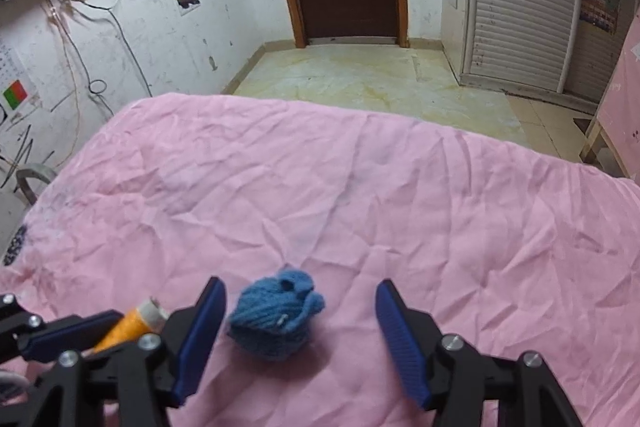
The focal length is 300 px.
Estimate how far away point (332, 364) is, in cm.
10.8
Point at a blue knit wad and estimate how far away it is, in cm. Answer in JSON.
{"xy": [272, 313], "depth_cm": 10.0}
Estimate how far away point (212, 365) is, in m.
0.114
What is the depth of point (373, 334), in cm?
11.2
